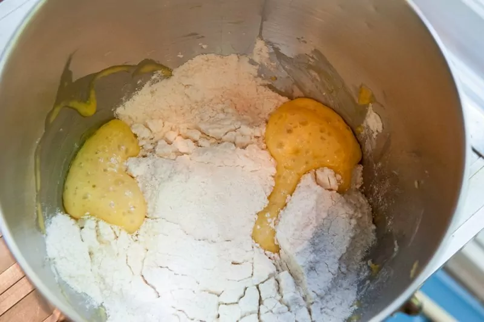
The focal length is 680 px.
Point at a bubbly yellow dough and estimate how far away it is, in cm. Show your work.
Location: (303, 154)
Edge pixels: (258, 243), (328, 108)
Apparent span = √((328 − 258)² + (243 − 108)²) = 152 px
Actual span ≈ 7.5 cm
Depth = focal length × actual span / apparent span = 680 × 7.5 / 152 = 33.6 cm
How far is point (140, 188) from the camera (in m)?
0.33
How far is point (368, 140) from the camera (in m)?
0.33
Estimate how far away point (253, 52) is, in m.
0.34
